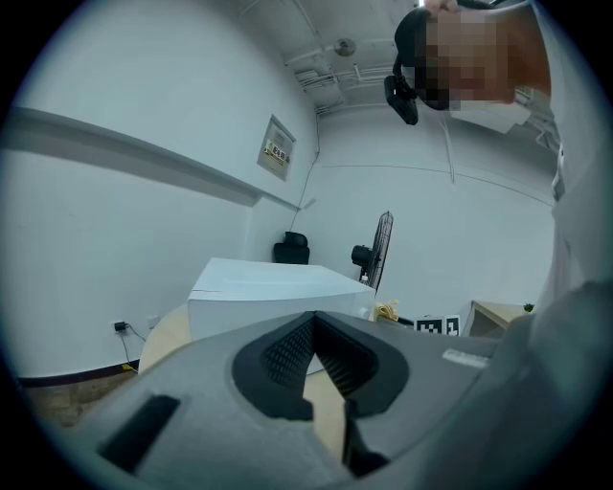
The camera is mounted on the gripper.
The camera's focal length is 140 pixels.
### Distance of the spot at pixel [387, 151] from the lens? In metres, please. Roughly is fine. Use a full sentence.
The distance between the lens and the spot at pixel [387, 151] is 1.5 m.

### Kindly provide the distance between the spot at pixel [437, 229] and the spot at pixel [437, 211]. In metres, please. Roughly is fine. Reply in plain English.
Straight-line distance, the spot at pixel [437, 229] to the spot at pixel [437, 211]: 0.2 m.

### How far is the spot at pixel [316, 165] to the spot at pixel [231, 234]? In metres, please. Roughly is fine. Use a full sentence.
The real-world distance between the spot at pixel [316, 165] and the spot at pixel [231, 234] is approximately 1.5 m.

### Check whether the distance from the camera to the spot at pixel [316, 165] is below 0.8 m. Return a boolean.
False

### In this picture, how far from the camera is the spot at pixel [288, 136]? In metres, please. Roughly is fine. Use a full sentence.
The spot at pixel [288, 136] is at a depth of 1.4 m.

